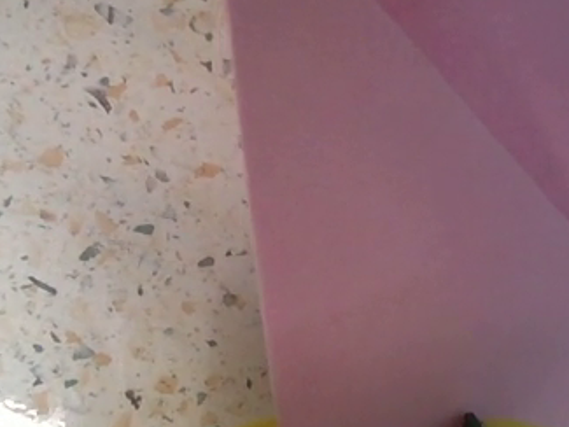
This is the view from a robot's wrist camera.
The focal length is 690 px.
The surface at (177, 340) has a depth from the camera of 4.1 inches.
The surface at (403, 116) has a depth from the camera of 3.8 inches.
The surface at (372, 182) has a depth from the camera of 3.8 inches.
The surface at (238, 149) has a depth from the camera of 4.0 inches.
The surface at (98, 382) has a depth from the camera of 4.1 inches.
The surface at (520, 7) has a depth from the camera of 4.0 inches.
